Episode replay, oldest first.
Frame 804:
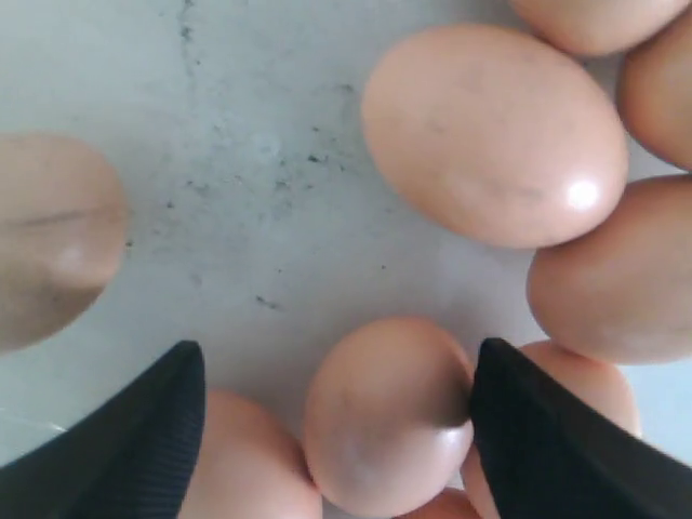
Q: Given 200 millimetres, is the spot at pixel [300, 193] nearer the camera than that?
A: Yep.
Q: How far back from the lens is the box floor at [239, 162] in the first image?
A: Close to 150 millimetres.
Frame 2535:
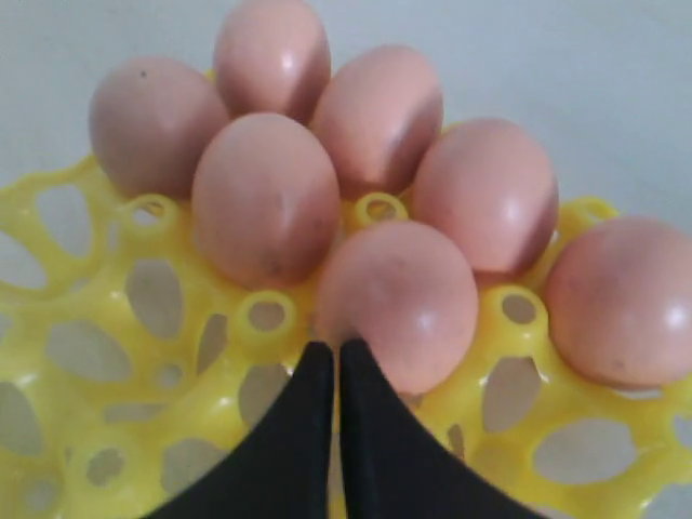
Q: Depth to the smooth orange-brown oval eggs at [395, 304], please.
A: Roughly 127 millimetres.
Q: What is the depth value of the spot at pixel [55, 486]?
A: Roughly 150 millimetres from the viewpoint.
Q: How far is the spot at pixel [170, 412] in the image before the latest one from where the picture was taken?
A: Approximately 90 millimetres.
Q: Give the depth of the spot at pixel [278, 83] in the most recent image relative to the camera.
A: The camera is 177 millimetres from the spot at pixel [278, 83] in the most recent image.
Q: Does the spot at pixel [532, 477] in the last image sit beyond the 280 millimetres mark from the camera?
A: Nope.
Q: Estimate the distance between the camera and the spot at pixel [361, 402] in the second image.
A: Looks like 89 millimetres.
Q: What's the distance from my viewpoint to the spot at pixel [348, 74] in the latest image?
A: Depth: 173 millimetres.
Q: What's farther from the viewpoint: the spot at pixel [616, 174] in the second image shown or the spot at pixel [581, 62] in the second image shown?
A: It's the spot at pixel [581, 62] in the second image shown.
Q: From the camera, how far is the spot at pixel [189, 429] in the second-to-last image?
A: About 100 millimetres from the camera.
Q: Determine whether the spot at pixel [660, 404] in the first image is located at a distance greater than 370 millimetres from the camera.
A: Nope.
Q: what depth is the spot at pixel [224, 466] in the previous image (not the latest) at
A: The camera is 118 millimetres from the spot at pixel [224, 466] in the previous image (not the latest).
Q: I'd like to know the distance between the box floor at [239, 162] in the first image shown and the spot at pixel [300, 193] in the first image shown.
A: Roughly 19 millimetres in a straight line.
